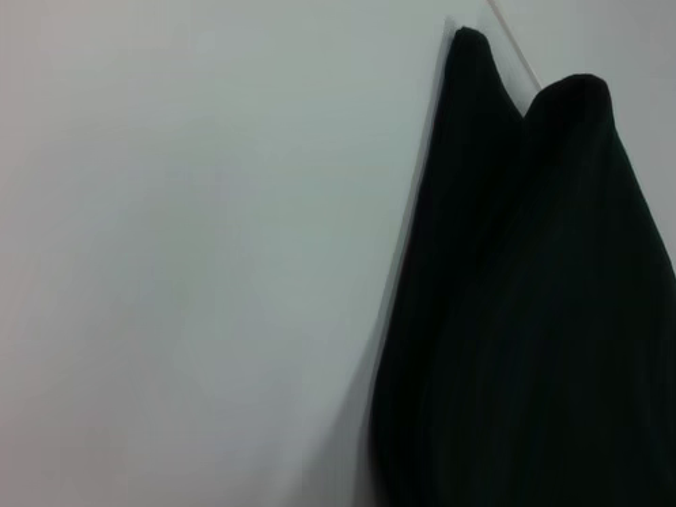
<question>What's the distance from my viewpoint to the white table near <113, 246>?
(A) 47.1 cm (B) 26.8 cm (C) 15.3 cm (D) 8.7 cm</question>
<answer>C</answer>
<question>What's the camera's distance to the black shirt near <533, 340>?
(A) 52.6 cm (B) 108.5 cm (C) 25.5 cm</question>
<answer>C</answer>
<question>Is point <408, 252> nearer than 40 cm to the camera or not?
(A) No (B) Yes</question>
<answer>B</answer>
